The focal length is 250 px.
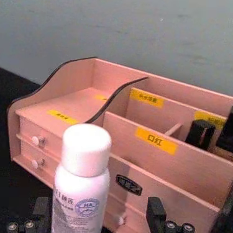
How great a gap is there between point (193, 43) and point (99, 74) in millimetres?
164

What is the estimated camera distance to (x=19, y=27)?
0.668 m

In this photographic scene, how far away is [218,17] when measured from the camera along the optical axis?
395 millimetres

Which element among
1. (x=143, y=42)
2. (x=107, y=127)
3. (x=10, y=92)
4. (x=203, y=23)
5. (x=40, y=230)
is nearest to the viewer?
(x=40, y=230)

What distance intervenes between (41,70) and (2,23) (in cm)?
20.7

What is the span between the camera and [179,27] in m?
0.430

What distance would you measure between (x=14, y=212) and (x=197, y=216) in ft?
0.650

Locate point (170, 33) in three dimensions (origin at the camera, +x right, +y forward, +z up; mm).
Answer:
(91, 442, 144)

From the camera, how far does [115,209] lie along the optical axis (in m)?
0.275

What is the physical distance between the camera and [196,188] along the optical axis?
27.2cm

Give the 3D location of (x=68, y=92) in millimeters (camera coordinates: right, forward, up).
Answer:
(-81, 410, 40)

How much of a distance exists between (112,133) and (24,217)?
14.6 centimetres

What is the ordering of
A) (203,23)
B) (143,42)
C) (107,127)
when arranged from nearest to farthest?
(107,127) < (203,23) < (143,42)

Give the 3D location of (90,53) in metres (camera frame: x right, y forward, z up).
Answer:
(-0.059, 0.552, 0.142)

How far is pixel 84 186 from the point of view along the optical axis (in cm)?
17.0

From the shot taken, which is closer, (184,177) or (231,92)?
(184,177)

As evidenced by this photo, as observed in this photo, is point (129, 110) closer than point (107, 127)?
No

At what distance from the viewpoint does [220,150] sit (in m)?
0.270

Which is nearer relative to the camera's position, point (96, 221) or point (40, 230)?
point (40, 230)

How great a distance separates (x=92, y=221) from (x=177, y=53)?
34.4 centimetres

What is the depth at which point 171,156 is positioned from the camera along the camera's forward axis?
27.8 centimetres

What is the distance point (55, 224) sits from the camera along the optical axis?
0.194 meters

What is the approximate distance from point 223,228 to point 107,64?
0.960 ft
